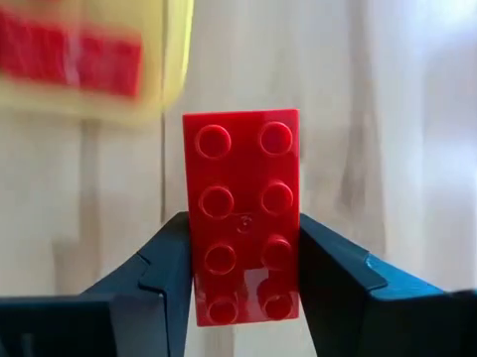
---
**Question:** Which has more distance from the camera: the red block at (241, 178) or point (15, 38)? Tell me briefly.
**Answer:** Point (15, 38) is further.

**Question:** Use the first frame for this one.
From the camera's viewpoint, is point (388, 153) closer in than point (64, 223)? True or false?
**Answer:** false

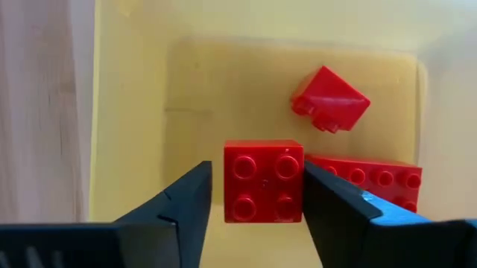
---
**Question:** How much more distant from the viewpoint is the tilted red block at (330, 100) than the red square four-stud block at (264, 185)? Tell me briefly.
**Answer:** It's 29 mm farther away.

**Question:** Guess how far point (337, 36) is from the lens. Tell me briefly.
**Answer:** Roughly 151 mm.

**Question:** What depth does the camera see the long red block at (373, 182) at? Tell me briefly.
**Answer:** Around 137 mm.

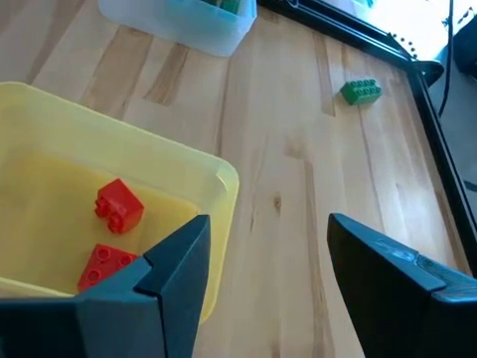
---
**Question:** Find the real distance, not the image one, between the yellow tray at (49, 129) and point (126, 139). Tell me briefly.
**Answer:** Straight line: 61 mm.

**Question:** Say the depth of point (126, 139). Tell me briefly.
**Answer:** Its depth is about 251 mm.

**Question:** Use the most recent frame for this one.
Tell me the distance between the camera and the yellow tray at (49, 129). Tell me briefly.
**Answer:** 253 mm.

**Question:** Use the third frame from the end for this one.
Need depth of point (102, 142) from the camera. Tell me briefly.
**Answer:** Close to 173 mm.

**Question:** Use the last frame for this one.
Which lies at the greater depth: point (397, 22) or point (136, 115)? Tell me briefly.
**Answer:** The farther one is point (397, 22).

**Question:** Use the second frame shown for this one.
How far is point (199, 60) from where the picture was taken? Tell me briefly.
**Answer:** About 153 mm.

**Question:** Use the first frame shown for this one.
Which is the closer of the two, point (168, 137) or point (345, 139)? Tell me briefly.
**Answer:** Point (168, 137) is nearer the lens.

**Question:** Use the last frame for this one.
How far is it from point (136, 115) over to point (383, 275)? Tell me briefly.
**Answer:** Estimated: 304 mm.

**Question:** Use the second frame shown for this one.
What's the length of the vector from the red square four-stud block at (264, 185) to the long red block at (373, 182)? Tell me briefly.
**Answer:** Straight line: 78 mm.

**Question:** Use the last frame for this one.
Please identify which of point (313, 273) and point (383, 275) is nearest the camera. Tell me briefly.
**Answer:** Looks like point (383, 275).

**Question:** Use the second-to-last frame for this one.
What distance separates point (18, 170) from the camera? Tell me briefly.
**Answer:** Around 157 mm.

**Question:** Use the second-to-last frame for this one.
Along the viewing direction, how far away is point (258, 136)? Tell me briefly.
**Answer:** It's 156 mm away.

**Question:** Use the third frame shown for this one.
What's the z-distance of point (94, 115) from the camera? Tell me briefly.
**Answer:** Estimated at 237 mm.

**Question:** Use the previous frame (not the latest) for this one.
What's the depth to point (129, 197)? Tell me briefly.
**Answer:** 158 mm, roughly.

